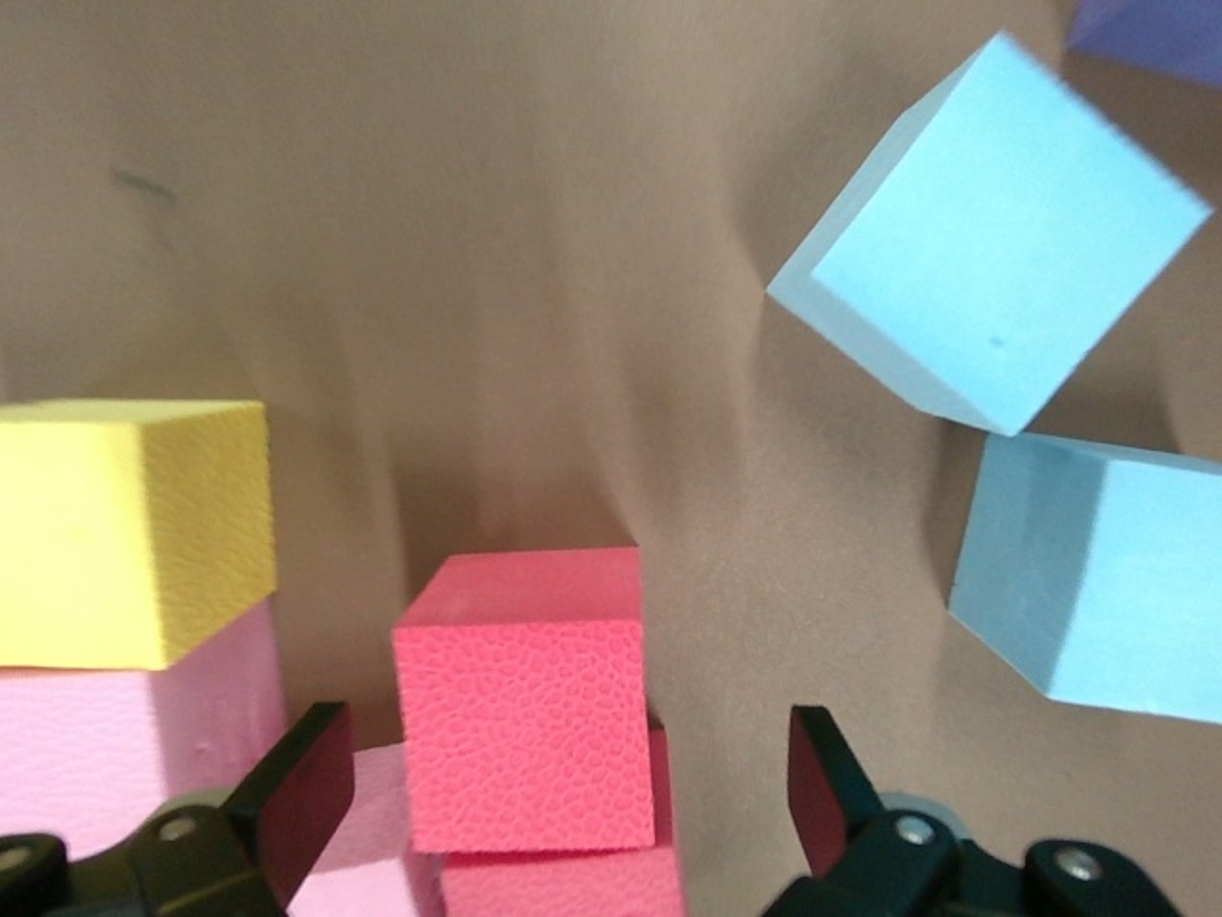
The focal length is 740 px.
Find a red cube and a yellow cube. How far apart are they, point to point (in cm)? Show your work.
Red cube: pixel (520, 698), depth ~ 16.5 cm
Yellow cube: pixel (134, 532), depth ~ 17.1 cm
Gap in the image plane ~ 9.8 cm
Depth gap = 17.1 - 16.5 = 0.6 cm
Total distance = sqrt(gap in the image plane**2 + depth gap**2) = sqrt(9.8**2 + 0.6**2) = 9.8 cm
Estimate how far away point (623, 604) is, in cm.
17.4
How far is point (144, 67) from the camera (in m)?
0.21
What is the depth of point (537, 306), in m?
0.22
